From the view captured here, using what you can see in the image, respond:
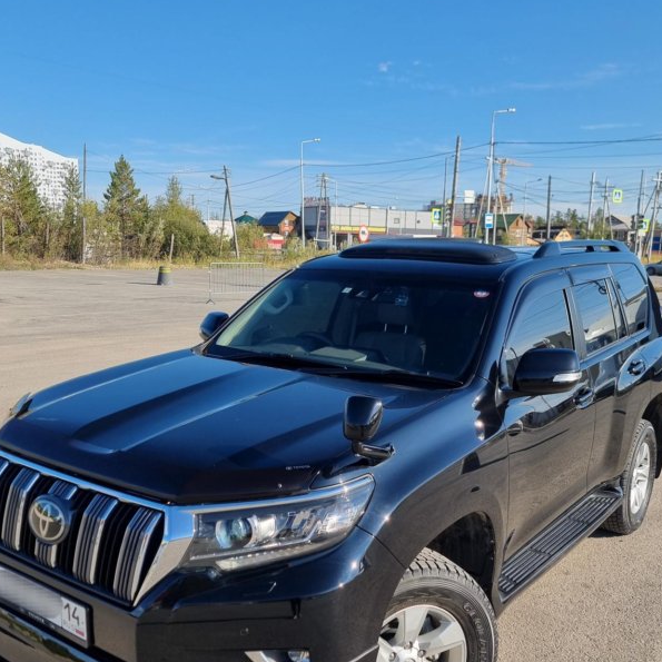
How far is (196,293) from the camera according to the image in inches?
1033

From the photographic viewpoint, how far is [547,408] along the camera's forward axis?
3172mm

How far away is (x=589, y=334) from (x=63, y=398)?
2.78 meters

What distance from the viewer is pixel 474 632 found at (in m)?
2.50

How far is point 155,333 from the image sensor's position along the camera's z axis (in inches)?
552

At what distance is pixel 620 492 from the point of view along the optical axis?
4191 millimetres

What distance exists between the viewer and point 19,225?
1722 inches

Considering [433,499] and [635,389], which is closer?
[433,499]

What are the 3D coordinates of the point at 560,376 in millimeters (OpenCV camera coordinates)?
(965, 192, 2815)

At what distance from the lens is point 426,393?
9.11ft

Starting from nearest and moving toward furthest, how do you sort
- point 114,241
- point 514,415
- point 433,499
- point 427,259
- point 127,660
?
point 127,660, point 433,499, point 514,415, point 427,259, point 114,241

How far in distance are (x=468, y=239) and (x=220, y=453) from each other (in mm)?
2820

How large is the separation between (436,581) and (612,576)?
7.21 feet

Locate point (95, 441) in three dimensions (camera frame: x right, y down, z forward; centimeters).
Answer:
(-81, 38, 232)

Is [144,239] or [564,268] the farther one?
[144,239]

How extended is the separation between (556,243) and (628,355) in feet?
2.93

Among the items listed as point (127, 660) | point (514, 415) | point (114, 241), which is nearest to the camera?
point (127, 660)

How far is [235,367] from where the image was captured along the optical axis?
126 inches

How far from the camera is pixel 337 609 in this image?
1973 millimetres

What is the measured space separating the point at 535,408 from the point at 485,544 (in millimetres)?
688

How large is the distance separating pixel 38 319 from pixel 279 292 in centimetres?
1368

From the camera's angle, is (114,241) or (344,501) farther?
(114,241)

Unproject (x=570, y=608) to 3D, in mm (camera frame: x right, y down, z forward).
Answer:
(1307, 1514, 3617)
